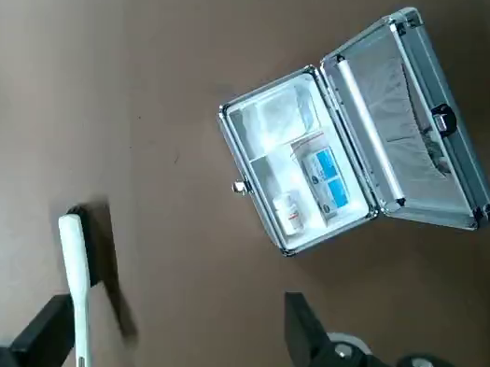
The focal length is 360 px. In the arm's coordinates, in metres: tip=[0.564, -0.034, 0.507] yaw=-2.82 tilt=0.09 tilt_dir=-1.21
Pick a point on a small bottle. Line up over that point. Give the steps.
Small bottle: pixel (287, 210)
Spot straight below the gripper: (199, 191)
Offset right in the picture ≈ 0.135 m
Offset up in the picture ≈ -0.021 m
Picture right, in the arm's axes = (cos(yaw), sin(yaw)) = (cos(-2.82), sin(-2.82)) = (-0.949, -0.316)
Picture up, in the arm's axes = (-sin(yaw), cos(yaw)) = (0.316, -0.949)
Move = offset right × picture right + offset up × picture up = 0.135 × (-0.949, -0.316) + (-0.021) × (0.316, -0.949) = (-0.135, -0.023) m
New position = tip + move = (0.564, -0.034) + (-0.135, -0.023) = (0.429, -0.057) m
Distance to move = √((-0.135)² + (-0.023)²) = 0.137 m
Lined up to begin with (within 0.02 m)? 0.137 ≥ 0.02, so no
